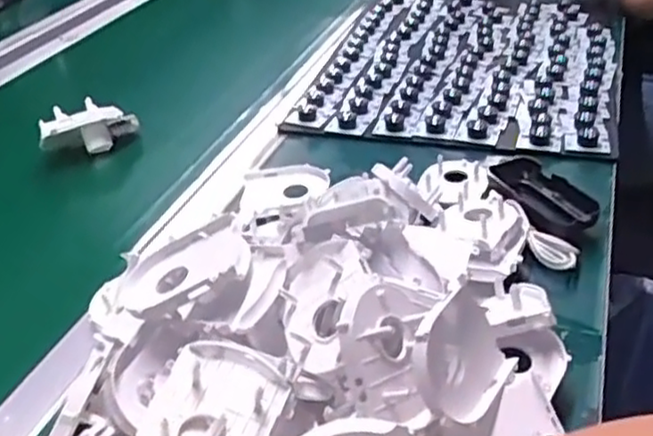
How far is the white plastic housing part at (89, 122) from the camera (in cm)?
77.0
